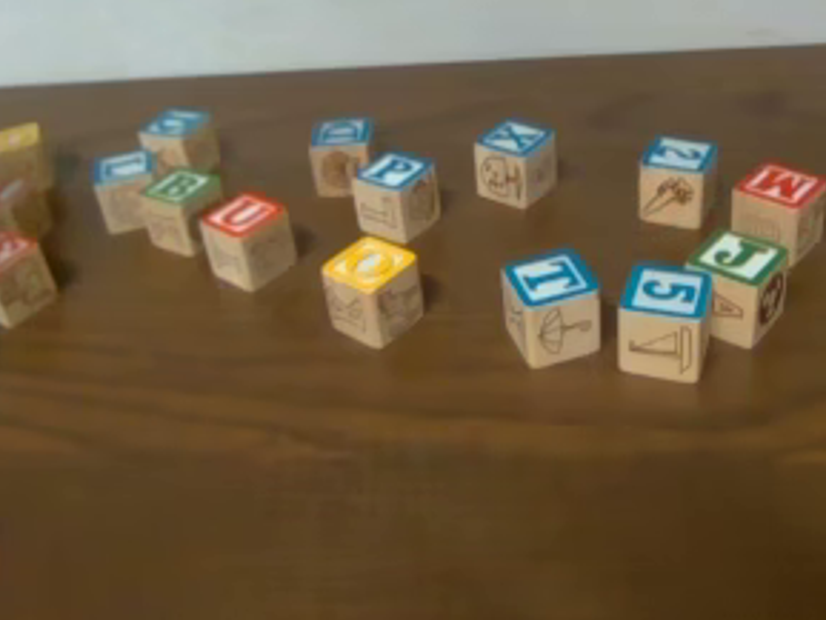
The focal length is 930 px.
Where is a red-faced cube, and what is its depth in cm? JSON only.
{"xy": [250, 238], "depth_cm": 41.1}
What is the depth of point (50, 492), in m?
0.330
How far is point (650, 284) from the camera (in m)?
0.341
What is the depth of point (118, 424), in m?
0.357
